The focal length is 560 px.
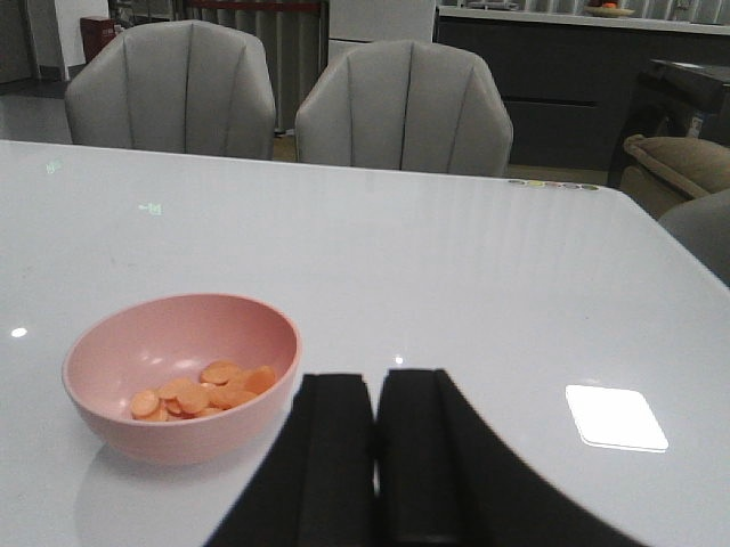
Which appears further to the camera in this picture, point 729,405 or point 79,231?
point 79,231

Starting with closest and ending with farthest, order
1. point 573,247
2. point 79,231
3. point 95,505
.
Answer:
point 95,505, point 79,231, point 573,247

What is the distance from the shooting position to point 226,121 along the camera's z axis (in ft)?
4.437

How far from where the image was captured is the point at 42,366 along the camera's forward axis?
0.406 metres

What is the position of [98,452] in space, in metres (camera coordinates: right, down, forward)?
(-0.156, 0.115, 0.336)

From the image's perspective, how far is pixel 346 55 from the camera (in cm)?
129.5

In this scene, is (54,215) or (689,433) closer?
(689,433)

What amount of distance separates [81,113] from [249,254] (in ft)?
3.057

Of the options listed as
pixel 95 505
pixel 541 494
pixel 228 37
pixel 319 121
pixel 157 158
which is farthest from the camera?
pixel 228 37

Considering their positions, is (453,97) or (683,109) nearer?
(453,97)

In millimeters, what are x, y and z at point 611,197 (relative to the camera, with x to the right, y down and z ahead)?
(368, -92, 834)

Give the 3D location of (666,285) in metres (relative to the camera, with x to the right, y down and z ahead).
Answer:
(0.315, 0.027, 0.586)

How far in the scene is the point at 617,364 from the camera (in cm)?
45.2

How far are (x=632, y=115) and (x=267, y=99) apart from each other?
56.45 inches

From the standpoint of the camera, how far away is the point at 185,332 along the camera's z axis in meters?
0.388

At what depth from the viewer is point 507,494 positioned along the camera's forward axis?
75mm

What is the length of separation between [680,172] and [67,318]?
4.556 ft

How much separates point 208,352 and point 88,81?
113.8 centimetres

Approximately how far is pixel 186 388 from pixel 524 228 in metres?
0.485

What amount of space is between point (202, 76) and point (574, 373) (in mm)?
1198

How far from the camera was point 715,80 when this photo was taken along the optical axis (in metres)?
1.621

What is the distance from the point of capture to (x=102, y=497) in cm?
30.8

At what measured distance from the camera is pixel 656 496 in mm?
332
